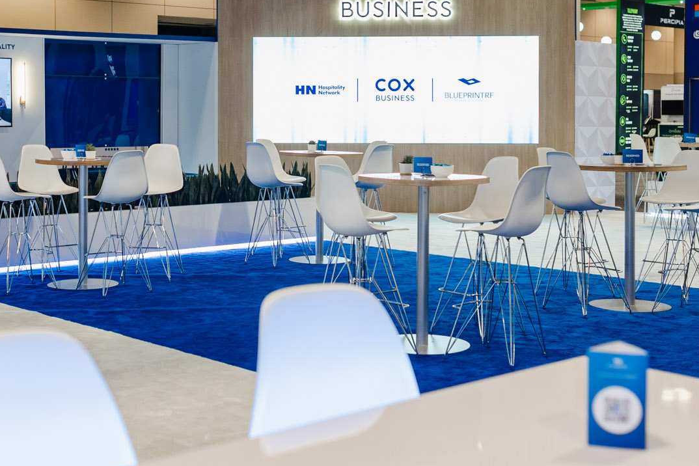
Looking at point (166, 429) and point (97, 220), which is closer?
point (166, 429)

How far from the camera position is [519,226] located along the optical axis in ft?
17.9

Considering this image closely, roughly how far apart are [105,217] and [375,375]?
6.48 m

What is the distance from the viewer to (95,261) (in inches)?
333

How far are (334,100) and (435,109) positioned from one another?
112cm

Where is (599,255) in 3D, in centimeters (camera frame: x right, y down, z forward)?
(194, 16, 855)

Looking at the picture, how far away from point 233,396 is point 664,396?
9.41 ft

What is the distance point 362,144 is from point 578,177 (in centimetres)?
551

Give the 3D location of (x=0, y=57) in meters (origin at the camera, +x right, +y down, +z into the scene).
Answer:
(-4.10, -2.05, 12.18)

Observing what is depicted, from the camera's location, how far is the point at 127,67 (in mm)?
13202

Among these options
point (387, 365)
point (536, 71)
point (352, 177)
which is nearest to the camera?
point (387, 365)

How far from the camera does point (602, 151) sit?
39.7 feet

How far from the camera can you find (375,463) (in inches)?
61.0

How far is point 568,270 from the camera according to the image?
816 cm

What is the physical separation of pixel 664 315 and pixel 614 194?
6.21 meters

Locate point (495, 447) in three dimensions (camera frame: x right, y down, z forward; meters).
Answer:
(0.21, 0.31, 1.63)

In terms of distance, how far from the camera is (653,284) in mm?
7689

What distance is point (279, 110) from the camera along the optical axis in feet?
39.1

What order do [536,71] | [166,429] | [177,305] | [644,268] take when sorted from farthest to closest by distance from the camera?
[536,71] → [644,268] → [177,305] → [166,429]

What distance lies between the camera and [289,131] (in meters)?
11.9

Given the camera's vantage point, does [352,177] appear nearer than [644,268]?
Yes

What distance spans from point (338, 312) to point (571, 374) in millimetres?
473

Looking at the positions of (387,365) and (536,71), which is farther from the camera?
(536,71)
